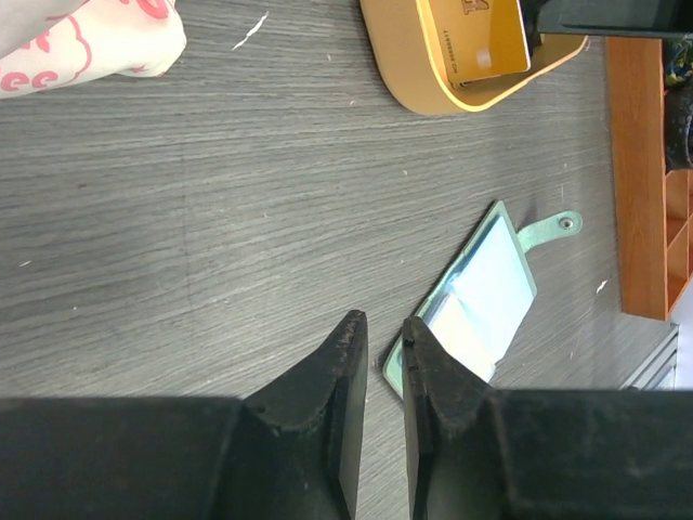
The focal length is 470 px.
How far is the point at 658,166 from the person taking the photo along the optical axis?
438mm

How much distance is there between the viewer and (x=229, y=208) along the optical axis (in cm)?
21.1

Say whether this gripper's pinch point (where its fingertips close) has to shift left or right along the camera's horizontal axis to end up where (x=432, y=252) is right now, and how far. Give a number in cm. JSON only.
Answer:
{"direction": "right", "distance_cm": 4.5}

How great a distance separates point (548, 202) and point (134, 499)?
0.41 metres

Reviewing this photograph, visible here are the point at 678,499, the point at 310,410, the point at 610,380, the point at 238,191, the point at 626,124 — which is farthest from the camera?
the point at 610,380

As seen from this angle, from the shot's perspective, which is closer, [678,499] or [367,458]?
[678,499]

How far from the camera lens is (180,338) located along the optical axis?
204 millimetres

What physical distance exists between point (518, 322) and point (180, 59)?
0.30 metres

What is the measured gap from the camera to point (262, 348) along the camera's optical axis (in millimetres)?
230

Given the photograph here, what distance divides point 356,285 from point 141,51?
152 millimetres

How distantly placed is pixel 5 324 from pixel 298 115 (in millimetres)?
142

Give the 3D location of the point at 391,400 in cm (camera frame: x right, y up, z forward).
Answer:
(2.9, -8.9, 29.3)

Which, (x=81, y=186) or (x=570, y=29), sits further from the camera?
(x=570, y=29)

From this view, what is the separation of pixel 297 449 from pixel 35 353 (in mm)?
163

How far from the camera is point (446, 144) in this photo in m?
0.30

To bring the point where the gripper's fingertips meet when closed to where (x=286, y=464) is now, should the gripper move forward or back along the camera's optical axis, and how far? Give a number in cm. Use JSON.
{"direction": "back", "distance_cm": 9.8}

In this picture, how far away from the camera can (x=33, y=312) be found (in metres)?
0.17

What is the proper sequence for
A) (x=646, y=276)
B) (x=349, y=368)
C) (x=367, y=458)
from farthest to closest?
(x=646, y=276), (x=367, y=458), (x=349, y=368)

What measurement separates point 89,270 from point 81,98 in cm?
6.1

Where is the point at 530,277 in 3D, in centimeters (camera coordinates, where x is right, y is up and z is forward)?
(15.3, -1.5, 37.6)

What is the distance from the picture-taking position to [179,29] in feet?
0.55

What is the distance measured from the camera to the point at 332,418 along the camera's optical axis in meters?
0.07

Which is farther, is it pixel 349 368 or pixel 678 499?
pixel 349 368

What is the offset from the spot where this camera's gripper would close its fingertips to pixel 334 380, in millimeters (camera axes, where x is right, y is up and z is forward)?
(-14, -4, -60)

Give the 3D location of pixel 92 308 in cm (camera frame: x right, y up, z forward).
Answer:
(-9.4, -1.8, 18.2)

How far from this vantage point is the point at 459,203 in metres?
0.31

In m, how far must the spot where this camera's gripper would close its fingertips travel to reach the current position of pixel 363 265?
0.12
